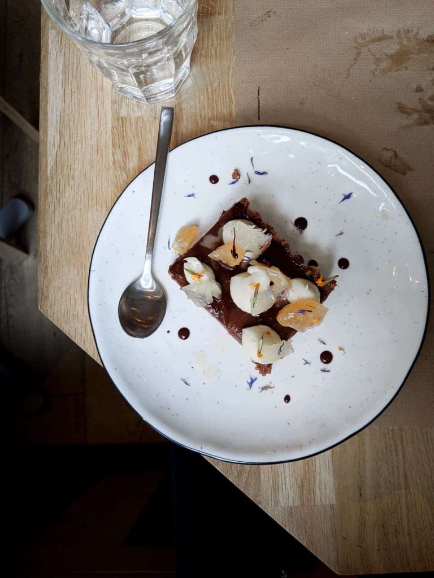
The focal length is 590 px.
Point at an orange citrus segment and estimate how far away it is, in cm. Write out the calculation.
Location: (302, 314)
Edge pixels: (276, 318), (328, 310)
Apparent span = √((328 - 276)² + (318 - 310)²) = 53 px
True span ≈ 3.1 cm
Depth = focal length × true span / apparent span = 590 × 3.1 / 53 = 34.5 cm
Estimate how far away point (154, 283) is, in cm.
36.2
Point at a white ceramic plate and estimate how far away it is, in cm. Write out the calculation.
Location: (211, 355)
Edge pixels: (186, 446), (347, 152)
Apparent span = √((347 - 186)² + (446 - 152)²) = 335 px
True span ≈ 20.3 cm
Depth = focal length × true span / apparent span = 590 × 20.3 / 335 = 35.8 cm
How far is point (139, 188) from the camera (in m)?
0.358
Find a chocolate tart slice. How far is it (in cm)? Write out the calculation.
Location: (224, 275)
Edge pixels: (211, 228), (294, 332)
Apparent span = √((294 - 211)² + (332 - 228)²) = 133 px
True span ≈ 8.2 cm
Depth = focal length × true span / apparent span = 590 × 8.2 / 133 = 36.4 cm
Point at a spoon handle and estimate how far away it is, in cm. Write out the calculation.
Location: (158, 186)
Edge pixels: (146, 285), (168, 106)
Apparent span = √((168 - 146)² + (285 - 106)²) = 180 px
True span ≈ 10.8 cm
Depth = focal length × true span / apparent span = 590 × 10.8 / 180 = 35.4 cm
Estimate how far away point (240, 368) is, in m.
0.363
